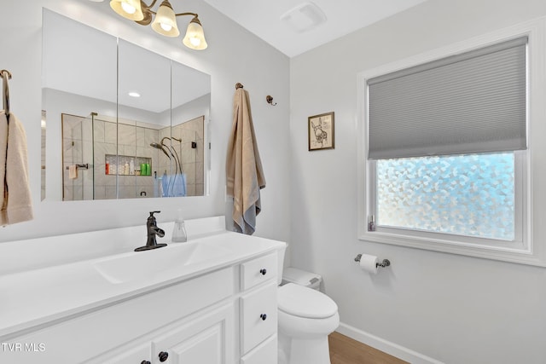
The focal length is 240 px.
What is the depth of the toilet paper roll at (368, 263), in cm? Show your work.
Edge pixels: (368, 254), (368, 272)
Real span ≈ 13.1 cm
Apparent span = 272 - 254 = 18 px
Distance from the camera = focal length · real span / apparent span = 240 · 13.1 / 18 = 174.7 cm
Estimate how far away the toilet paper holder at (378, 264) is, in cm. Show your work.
Edge pixels: (354, 257), (390, 264)
Real span ≈ 26.2 cm
Apparent span = √((390 - 354)² + (264 - 257)²) = 37 px
Distance from the camera = focal length · real span / apparent span = 240 · 26.2 / 37 = 169.9 cm
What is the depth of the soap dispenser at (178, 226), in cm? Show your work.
Edge pixels: (179, 209), (179, 242)
Real span ≈ 17.9 cm
Apparent span = 242 - 209 = 33 px
Distance from the camera = focal length · real span / apparent span = 240 · 17.9 / 33 = 130.2 cm
